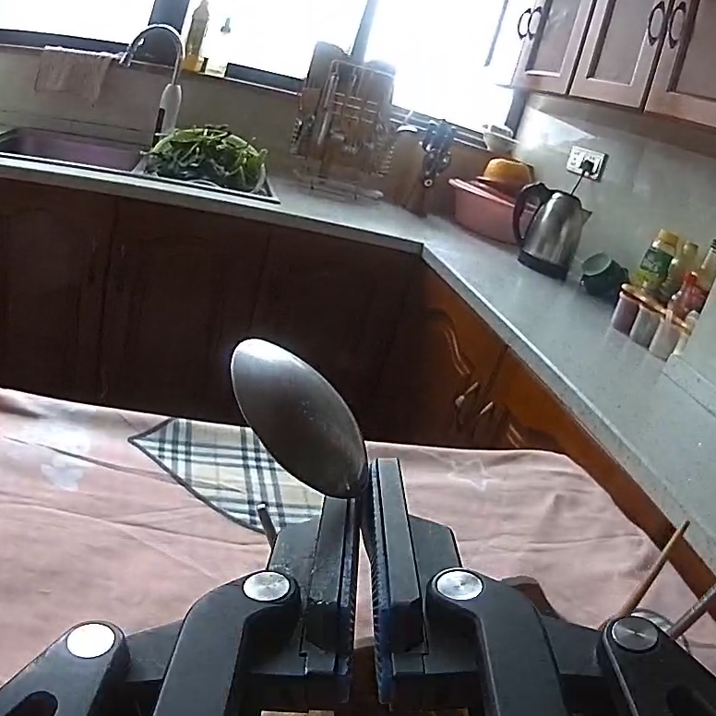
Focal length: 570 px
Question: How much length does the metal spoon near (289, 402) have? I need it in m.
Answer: Best guess, 0.038 m.

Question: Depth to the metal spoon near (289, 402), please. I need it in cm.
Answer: Its depth is about 10.4 cm.

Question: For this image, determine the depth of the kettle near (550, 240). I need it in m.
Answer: The kettle near (550, 240) sits about 1.444 m away.

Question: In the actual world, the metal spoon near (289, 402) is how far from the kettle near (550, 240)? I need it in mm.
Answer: Roughly 1463 mm in a straight line.

